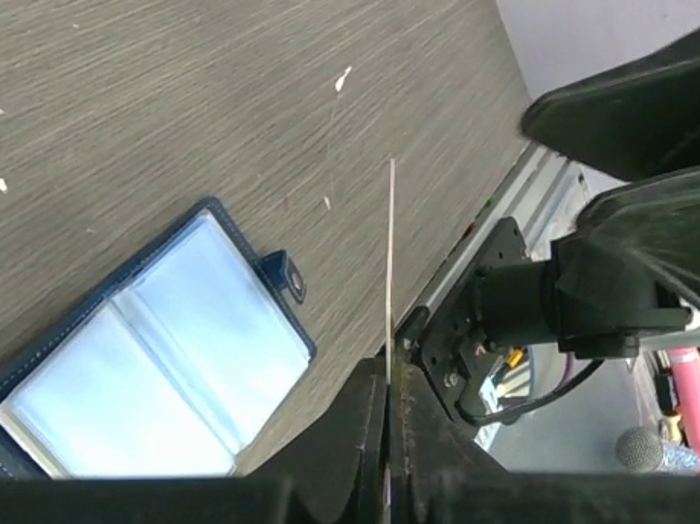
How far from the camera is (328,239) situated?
0.40 metres

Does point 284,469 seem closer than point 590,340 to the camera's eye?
Yes

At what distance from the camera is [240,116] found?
36.3 centimetres

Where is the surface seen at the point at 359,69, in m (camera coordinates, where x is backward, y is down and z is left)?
(-0.453, -0.130, -0.007)

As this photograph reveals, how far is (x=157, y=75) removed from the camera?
0.33 metres

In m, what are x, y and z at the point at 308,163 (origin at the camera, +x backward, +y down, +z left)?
(-0.399, -0.058, 0.024)

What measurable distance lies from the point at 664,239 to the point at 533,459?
1.404ft

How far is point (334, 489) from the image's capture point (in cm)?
7.6

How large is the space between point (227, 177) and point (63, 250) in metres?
0.10

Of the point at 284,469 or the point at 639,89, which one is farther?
the point at 639,89

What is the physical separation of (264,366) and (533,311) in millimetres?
219

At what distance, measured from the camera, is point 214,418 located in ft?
0.99

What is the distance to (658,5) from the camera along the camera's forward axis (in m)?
0.61

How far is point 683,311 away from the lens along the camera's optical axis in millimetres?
410

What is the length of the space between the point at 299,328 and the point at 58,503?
328 mm

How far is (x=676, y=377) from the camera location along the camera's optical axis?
33.99 inches

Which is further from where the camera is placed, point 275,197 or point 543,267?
point 543,267

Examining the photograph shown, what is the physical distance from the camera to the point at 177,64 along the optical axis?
13.28 inches

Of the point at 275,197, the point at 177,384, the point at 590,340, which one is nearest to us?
the point at 177,384

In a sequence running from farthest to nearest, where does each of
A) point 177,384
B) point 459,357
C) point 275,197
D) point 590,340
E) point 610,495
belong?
point 459,357, point 590,340, point 275,197, point 177,384, point 610,495

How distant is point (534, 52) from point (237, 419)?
53.3 centimetres

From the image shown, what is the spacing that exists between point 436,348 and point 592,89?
0.30 meters

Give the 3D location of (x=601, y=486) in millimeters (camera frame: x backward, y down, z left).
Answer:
(-33, 12, -13)
